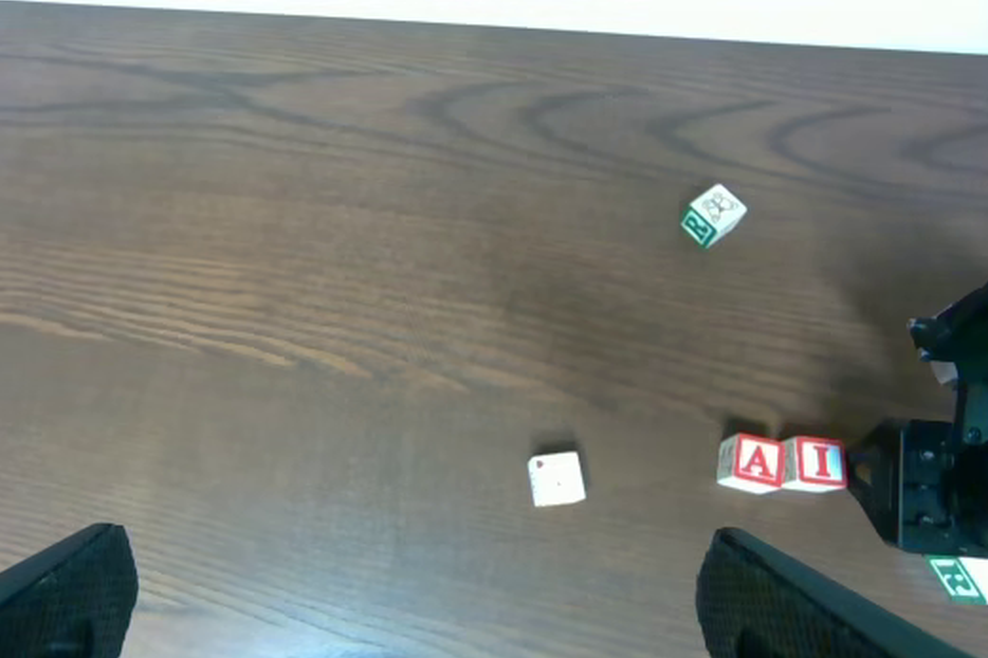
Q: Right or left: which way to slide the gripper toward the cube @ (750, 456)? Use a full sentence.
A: Relative to the end effector, the cube @ (750, 456) falls on the right.
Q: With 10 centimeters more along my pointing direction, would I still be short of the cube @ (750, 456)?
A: Yes.
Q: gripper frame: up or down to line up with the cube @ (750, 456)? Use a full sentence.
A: In the end effector's frame, pointing straight at the cube @ (750, 456) requires the gripper to move down.
